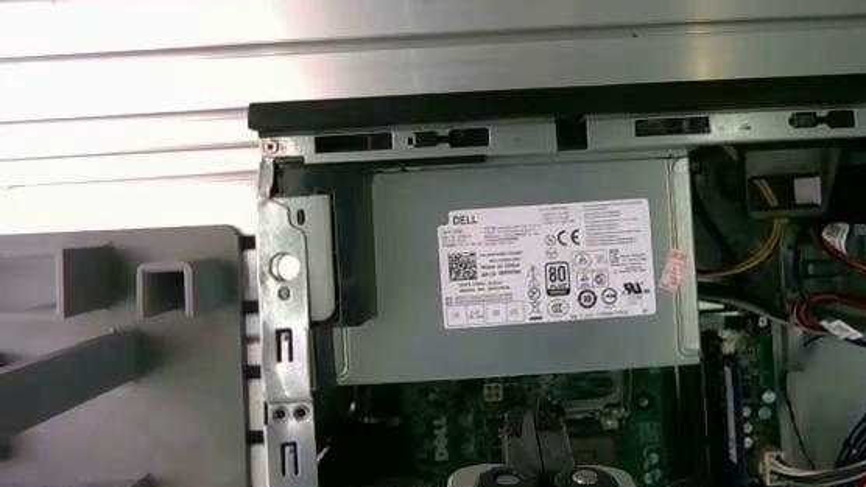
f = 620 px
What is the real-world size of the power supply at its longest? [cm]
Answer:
10.8cm
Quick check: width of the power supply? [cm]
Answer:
7.6cm
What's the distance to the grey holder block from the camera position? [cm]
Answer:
34.7cm
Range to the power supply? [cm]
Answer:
22.5cm
